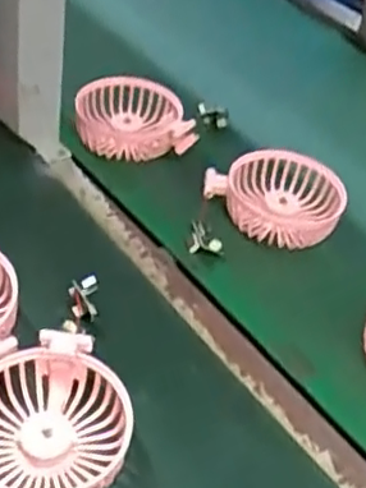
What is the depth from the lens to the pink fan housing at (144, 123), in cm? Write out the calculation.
Opposite edges: (75, 122), (196, 122)
Actual span parallel to the image plane ≈ 10.2 cm
Span in the image = 196 − 75 = 121 px
Focal length ≈ 760 px
Distance = focal length × actual span / span in the image = 760 × 10.2 / 121 = 64.1 cm
